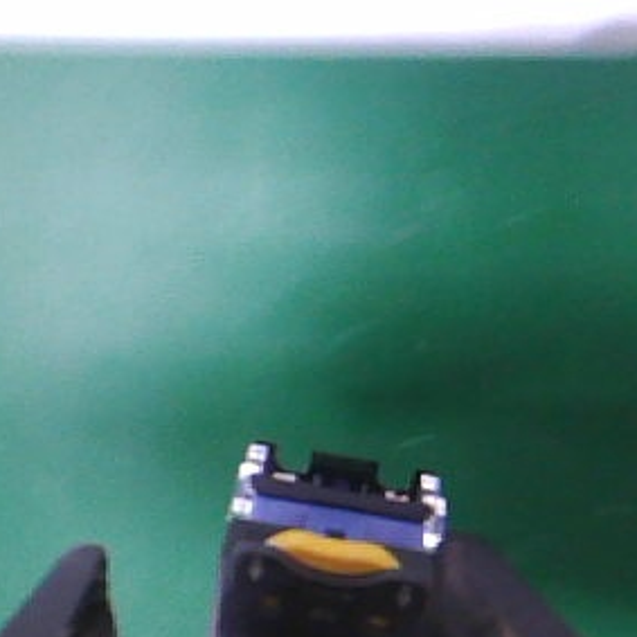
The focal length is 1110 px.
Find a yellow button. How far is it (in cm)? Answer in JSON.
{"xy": [325, 554], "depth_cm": 11.3}
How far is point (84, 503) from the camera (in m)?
0.21
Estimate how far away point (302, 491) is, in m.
0.12
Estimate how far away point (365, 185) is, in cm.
18.7
